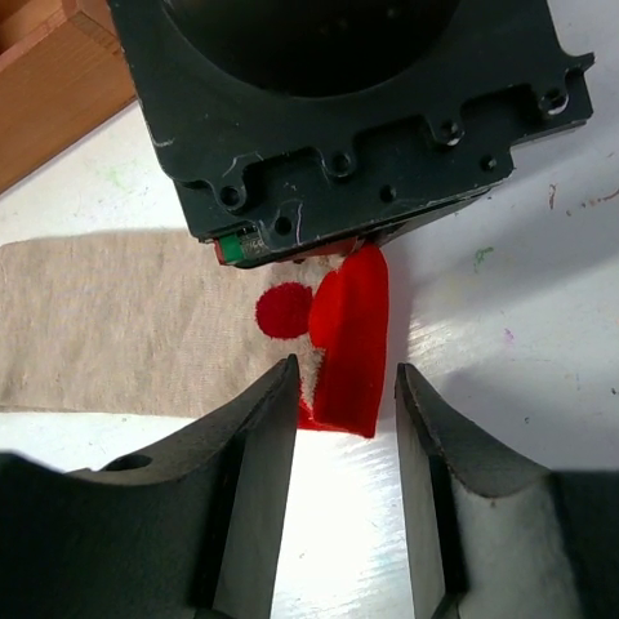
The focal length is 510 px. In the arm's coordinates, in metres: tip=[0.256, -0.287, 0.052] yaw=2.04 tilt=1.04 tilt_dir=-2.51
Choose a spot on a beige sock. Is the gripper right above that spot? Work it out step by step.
Beige sock: at (115, 321)
Spot straight below the gripper: (374, 374)
Gap right in the picture ≈ -0.125 m
Gap up in the picture ≈ 0.023 m
Picture right, in the arm's axes = (cos(yaw), sin(yaw)) = (cos(2.04), sin(2.04)) = (-0.452, 0.892)
Picture up, in the arm's axes = (-sin(yaw), cos(yaw)) = (-0.892, -0.452)
Move = gap right × picture right + gap up × picture up = -0.125 × (-0.452, 0.892) + 0.023 × (-0.892, -0.452) = (0.036, -0.122) m
New position = tip + move = (0.256, -0.287) + (0.036, -0.122) = (0.292, -0.409) m
Length of the move = √(0.036² + (-0.122)²) = 0.127 m
Lined up (within 0.02 m)? 0.127 ≥ 0.02, so no
